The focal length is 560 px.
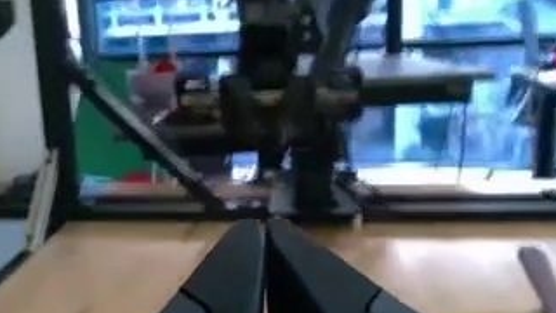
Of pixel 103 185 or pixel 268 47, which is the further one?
pixel 103 185

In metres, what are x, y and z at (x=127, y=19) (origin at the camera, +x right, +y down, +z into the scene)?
(-0.932, -0.843, 3.382)

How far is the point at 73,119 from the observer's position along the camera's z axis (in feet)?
2.58

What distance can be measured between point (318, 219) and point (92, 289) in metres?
0.32

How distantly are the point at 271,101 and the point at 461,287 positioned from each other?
0.913 ft

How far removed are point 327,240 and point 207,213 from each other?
18.7cm

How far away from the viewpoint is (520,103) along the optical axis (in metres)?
3.00

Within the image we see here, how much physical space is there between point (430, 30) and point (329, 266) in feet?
11.87

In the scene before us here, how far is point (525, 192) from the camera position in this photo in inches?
33.18

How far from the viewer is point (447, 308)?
56.6 centimetres

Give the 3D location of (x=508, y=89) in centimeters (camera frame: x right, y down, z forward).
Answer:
(127.7, -37.8, 330.5)

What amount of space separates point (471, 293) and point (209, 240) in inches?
12.60

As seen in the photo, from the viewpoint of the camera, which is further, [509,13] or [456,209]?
[509,13]

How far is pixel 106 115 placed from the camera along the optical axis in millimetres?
804

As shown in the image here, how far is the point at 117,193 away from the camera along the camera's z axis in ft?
2.86

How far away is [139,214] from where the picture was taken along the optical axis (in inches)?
31.96

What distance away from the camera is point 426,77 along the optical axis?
1.20 metres

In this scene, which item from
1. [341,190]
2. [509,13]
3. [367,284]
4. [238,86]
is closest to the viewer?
[367,284]

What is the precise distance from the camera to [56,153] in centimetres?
78.7

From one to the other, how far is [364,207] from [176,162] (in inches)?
10.71

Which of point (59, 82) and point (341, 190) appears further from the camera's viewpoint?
point (341, 190)

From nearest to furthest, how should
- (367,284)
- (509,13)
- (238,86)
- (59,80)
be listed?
(367,284)
(238,86)
(59,80)
(509,13)

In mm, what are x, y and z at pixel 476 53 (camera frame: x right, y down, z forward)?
(1174, -621, 3497)
